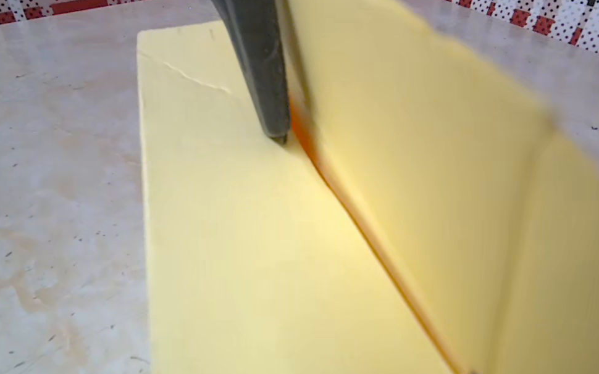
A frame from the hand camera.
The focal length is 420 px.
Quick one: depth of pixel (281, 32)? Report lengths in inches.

Roughly 3.8 inches.

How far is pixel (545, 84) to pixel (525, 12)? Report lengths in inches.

The distance is about 8.1 inches.

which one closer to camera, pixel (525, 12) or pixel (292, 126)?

Pixel (292, 126) is nearer.

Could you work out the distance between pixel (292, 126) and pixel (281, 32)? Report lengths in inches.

Approximately 0.8 inches.

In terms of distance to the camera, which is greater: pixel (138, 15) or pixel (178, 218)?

Probably pixel (138, 15).

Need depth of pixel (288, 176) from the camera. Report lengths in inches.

Somewhere near 3.6 inches.

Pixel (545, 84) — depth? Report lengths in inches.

The depth is 13.6 inches.

